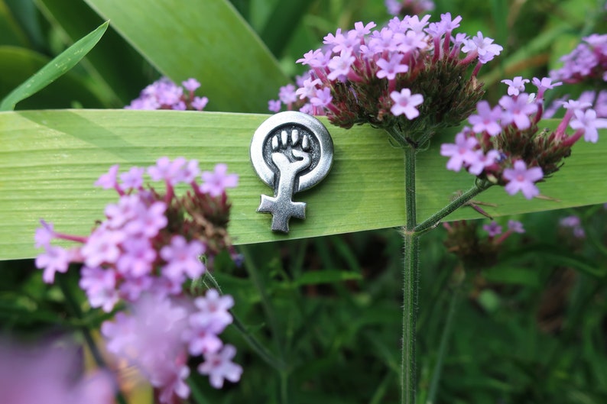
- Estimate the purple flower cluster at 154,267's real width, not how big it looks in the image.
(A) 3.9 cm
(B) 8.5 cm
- A
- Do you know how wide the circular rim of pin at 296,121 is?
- 1.7 cm
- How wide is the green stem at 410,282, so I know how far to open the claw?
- 0.3 cm
